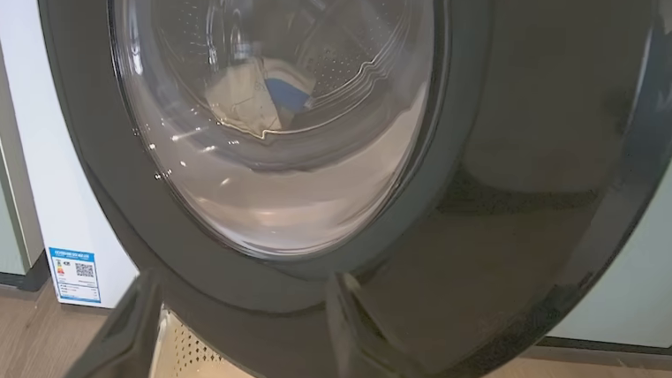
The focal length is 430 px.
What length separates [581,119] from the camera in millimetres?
165

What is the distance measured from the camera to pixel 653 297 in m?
0.714

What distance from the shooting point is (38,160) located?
47.2cm

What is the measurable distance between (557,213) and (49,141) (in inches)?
19.85

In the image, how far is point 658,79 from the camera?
0.151 meters

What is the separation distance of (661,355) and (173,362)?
819 millimetres

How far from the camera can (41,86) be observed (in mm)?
428

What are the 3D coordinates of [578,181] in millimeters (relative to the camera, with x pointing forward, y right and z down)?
(168, 82, -2)

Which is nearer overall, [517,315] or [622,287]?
[517,315]

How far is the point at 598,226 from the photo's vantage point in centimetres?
16.5

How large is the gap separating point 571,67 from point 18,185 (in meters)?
0.580

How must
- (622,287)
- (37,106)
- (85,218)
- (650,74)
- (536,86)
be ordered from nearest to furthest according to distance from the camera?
(650,74)
(536,86)
(37,106)
(85,218)
(622,287)

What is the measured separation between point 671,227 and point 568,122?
1.924ft

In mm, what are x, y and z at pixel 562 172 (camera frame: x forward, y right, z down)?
(171, 78, -5)

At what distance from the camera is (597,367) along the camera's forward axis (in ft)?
2.752

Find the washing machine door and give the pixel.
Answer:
[532,182]

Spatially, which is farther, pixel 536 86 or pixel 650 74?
pixel 536 86

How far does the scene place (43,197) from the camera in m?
0.500
